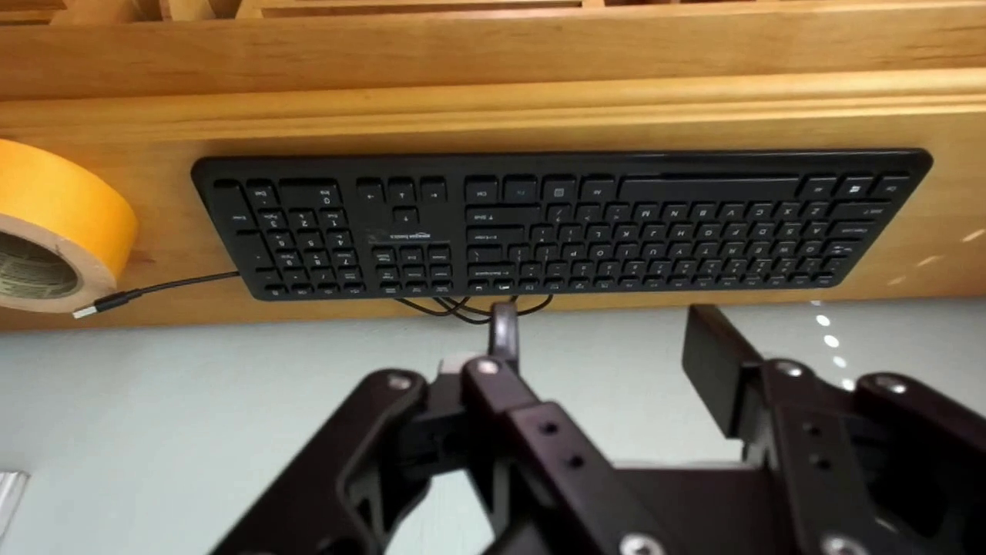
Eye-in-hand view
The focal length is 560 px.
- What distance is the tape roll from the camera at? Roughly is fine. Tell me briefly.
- The tape roll is at a depth of 33 centimeters.
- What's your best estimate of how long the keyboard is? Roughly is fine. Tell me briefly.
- Measured along its longest side, the keyboard is about 45 centimeters.
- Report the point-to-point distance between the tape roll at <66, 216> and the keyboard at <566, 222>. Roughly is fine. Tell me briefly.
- The 3D distance between the tape roll at <66, 216> and the keyboard at <566, 222> comes to 30 centimeters.
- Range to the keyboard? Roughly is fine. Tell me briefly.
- The distance from the camera to the keyboard is 38 centimeters.
